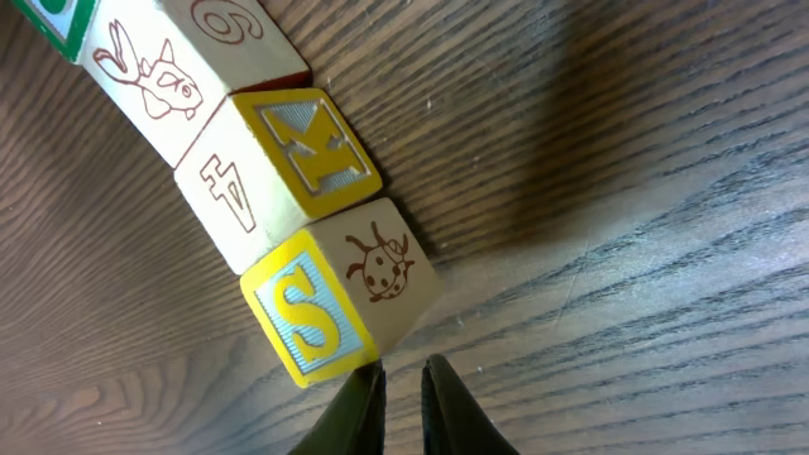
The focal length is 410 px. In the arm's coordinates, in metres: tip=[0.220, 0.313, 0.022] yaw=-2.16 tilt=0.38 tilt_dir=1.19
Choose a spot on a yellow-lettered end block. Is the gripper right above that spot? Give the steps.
Yellow-lettered end block: at (296, 296)
Going straight down, the gripper lands at: (441, 293)
Error right in the image ≈ -0.024 m
Error up in the image ≈ 0.018 m
Image right, in the arm's axes = (cos(yaw), sin(yaw)) = (cos(-2.16), sin(-2.16)) = (-0.556, -0.831)
Image up, in the arm's axes = (-sin(yaw), cos(yaw)) = (0.831, -0.556)
Move = error right × image right + error up × image up = -0.024 × (-0.556, -0.831) + 0.018 × (0.831, -0.556) = (0.028, 0.010) m
Goal = tip + move = (0.220, 0.313) + (0.028, 0.010) = (0.248, 0.323) m
Distance to move = √(0.028² + 0.010²) = 0.030 m
Lined up (within 0.02 m)? 0.030 ≥ 0.02, so no
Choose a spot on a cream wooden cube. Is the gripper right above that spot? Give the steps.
Cream wooden cube: at (341, 290)
Going straight down, the gripper lands at: (441, 293)
Error right in the image ≈ -0.012 m
Error up in the image ≈ 0.023 m
Image right, in the arm's axes = (cos(yaw), sin(yaw)) = (cos(-2.16), sin(-2.16)) = (-0.556, -0.831)
Image up, in the arm's axes = (-sin(yaw), cos(yaw)) = (0.831, -0.556)
Move = error right × image right + error up × image up = -0.012 × (-0.556, -0.831) + 0.023 × (0.831, -0.556) = (0.026, -0.003) m
Goal = tip + move = (0.220, 0.313) + (0.026, -0.003) = (0.246, 0.310) m
Distance to move = √(0.026² + (-0.003)²) = 0.026 m
Lined up (within 0.02 m)? 0.026 ≥ 0.02, so no
